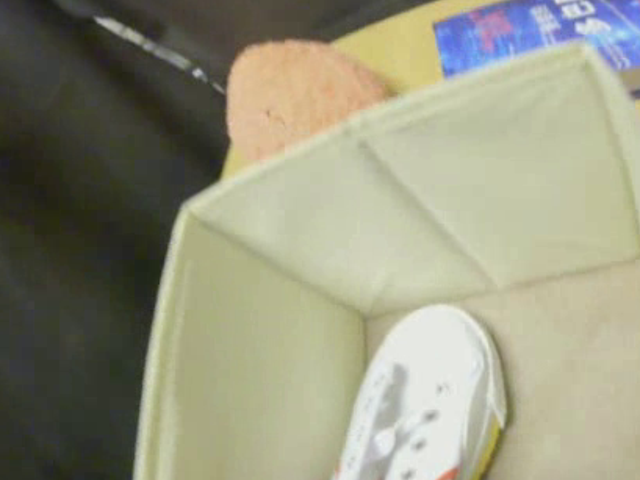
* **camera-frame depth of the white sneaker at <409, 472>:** 210 millimeters
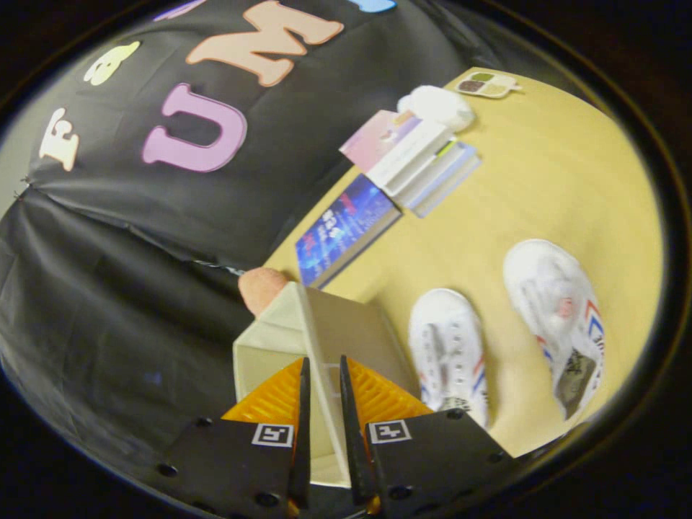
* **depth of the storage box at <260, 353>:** 356 millimeters
